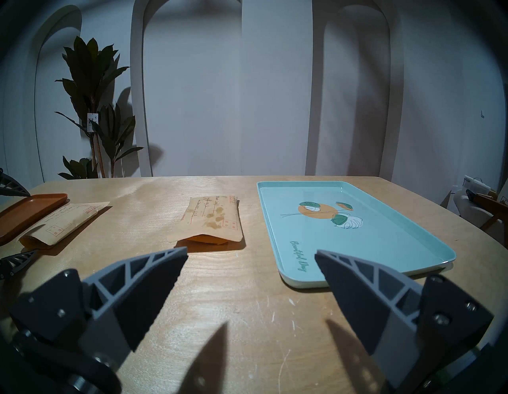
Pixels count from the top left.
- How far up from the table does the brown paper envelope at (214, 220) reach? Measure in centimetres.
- 2.7 centimeters
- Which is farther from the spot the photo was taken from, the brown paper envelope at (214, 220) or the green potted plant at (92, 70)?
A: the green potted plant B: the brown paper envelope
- A
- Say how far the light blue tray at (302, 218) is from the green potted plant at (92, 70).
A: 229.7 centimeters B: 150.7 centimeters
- B
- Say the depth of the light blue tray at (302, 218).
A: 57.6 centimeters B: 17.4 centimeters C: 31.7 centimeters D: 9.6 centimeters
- C
